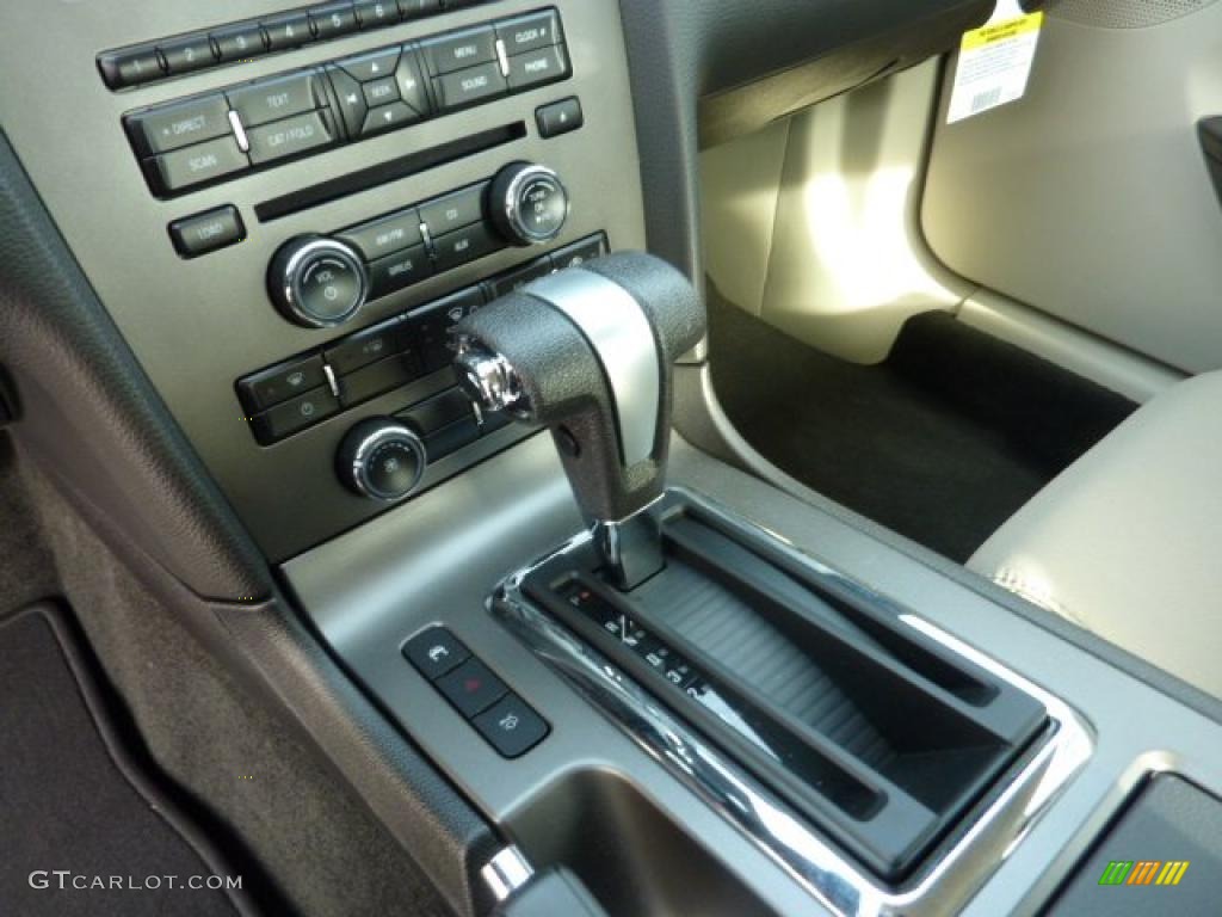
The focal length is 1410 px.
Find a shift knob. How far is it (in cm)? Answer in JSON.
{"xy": [590, 370], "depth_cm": 53.9}
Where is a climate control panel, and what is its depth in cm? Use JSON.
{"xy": [387, 358], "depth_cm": 61.4}
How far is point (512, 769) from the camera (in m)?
0.575
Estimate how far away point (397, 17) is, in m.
0.575
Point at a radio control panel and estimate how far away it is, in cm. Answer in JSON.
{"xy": [344, 100], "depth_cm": 56.6}
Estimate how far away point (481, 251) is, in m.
0.627
